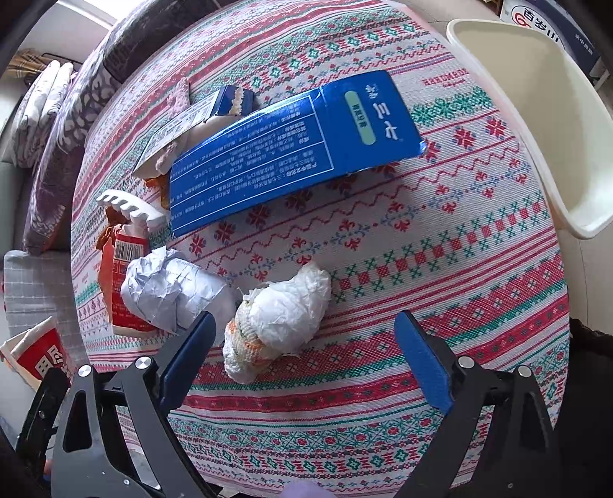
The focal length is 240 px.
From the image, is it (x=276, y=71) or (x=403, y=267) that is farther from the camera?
(x=276, y=71)

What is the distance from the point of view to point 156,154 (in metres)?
0.132

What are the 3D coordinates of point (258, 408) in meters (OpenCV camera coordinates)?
(-0.035, 0.114, 0.141)

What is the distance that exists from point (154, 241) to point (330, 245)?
15.8 centimetres

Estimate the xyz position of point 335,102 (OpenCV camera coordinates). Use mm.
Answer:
(14, -72, 98)

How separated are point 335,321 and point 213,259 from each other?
0.304 feet

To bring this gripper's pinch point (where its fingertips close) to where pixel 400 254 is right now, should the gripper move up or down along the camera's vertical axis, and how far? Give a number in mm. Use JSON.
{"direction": "up", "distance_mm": 34}

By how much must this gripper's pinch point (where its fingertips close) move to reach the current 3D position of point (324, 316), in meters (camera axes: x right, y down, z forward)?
(0.009, 0.001, 0.002)

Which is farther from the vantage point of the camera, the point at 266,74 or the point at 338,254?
the point at 266,74

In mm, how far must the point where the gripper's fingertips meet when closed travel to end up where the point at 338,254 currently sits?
38

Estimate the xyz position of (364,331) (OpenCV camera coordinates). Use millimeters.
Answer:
(32, 45, 124)

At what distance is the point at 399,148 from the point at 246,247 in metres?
0.107

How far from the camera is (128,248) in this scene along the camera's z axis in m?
0.147

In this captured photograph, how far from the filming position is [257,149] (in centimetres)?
11.1

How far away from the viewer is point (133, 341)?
190mm

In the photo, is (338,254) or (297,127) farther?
(338,254)

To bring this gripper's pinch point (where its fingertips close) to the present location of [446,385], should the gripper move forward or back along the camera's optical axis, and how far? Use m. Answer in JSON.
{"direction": "back", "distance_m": 0.070}

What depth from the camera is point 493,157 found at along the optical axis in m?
0.101

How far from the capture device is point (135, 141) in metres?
0.207

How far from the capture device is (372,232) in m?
0.126

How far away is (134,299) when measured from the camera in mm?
120

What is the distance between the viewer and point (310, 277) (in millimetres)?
118

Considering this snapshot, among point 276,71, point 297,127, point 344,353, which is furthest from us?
point 276,71

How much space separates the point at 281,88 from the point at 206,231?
0.122 m

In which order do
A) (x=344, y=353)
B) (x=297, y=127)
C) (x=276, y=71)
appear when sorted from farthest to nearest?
(x=276, y=71), (x=344, y=353), (x=297, y=127)

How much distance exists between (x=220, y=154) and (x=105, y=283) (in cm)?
16.4

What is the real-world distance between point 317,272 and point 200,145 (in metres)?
0.102
